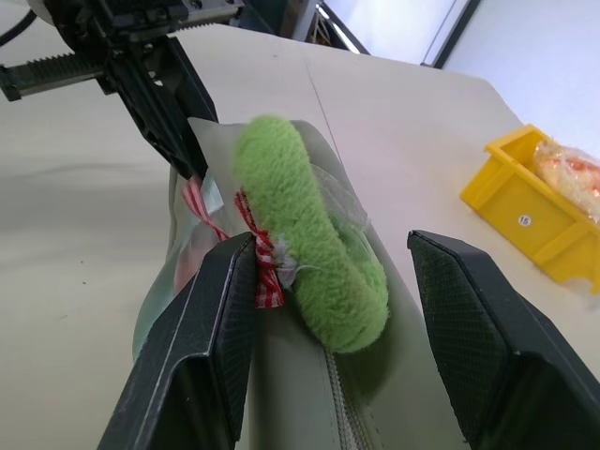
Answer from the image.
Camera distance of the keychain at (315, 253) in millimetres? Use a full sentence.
The camera is separated from the keychain at (315, 253) by 89 millimeters.
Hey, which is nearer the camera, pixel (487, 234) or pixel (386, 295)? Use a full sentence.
Comparing pixel (487, 234) and pixel (386, 295), the smaller distance from the camera belongs to pixel (386, 295).
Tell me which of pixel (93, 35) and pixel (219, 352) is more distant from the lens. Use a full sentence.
Of pixel (93, 35) and pixel (219, 352), the camera is farther from pixel (93, 35).
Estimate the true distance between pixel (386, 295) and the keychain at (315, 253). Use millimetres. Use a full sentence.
The distance of pixel (386, 295) from the keychain at (315, 253) is about 26 millimeters.
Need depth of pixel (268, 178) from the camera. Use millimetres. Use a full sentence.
The camera is separated from pixel (268, 178) by 91 millimeters.
